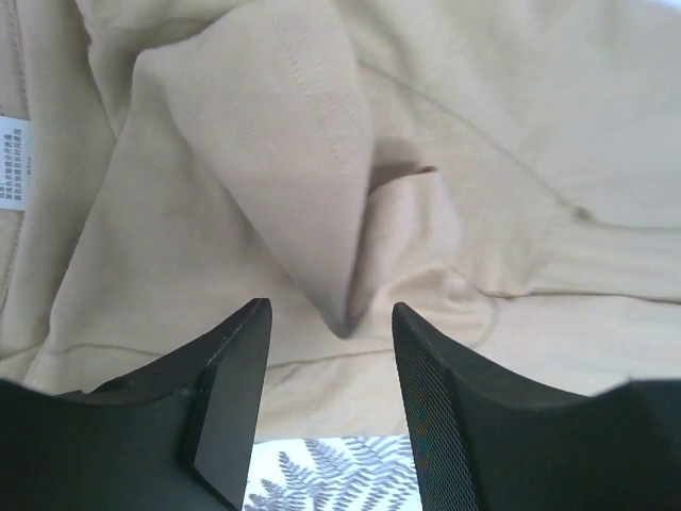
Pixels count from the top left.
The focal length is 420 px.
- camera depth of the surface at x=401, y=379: 12.6 centimetres
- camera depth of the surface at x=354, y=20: 15.2 centimetres
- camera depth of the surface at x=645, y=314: 25.9 centimetres
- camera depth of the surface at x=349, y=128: 13.4 centimetres
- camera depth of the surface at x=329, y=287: 15.8 centimetres
